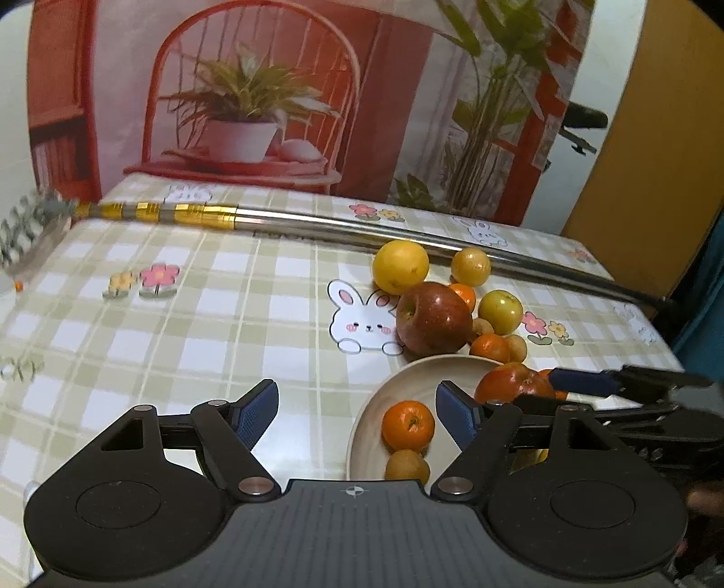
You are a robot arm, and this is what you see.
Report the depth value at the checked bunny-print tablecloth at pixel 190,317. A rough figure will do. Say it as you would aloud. twenty-six centimetres
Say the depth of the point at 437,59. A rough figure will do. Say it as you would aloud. fifty-one centimetres
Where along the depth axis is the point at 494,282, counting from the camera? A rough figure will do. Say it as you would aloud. forty centimetres
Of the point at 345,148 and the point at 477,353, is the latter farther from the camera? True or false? false
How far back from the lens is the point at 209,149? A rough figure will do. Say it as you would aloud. fifty-six centimetres
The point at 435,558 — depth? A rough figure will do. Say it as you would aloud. four centimetres
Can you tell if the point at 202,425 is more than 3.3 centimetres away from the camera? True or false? true
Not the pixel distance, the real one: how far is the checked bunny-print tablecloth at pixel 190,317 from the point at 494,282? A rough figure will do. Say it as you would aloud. thirty-five centimetres
